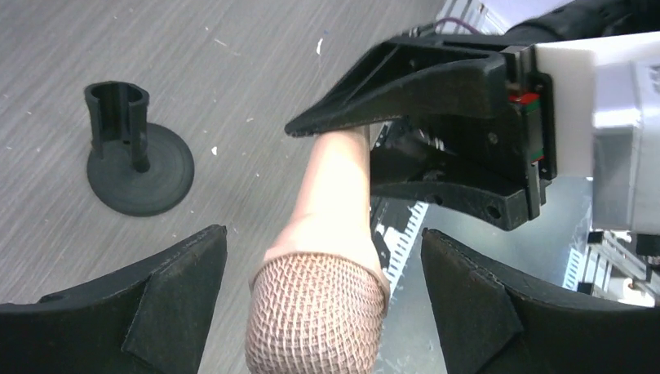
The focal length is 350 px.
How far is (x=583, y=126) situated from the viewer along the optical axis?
133 mm

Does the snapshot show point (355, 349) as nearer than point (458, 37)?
Yes

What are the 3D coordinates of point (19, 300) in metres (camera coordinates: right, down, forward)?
(-0.314, 0.114, 0.351)

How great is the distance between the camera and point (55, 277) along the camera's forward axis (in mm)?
365

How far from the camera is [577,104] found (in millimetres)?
131

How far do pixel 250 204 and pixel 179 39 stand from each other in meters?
0.24

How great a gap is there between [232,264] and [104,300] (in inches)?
15.22

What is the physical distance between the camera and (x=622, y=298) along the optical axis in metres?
0.72

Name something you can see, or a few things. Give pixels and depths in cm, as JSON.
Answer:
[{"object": "empty black stand", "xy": [138, 162], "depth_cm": 36.3}]

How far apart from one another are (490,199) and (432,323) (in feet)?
1.42

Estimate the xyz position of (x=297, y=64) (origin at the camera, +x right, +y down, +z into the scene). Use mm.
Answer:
(-48, -181, 523)

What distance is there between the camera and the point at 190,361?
10.9cm

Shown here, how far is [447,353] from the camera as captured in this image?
116mm

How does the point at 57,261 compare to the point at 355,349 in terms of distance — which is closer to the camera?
the point at 355,349

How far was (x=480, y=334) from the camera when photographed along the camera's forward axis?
9.1 cm

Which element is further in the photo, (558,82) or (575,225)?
(575,225)

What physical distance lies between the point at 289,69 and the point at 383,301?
1.505 ft

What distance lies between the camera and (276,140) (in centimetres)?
49.1
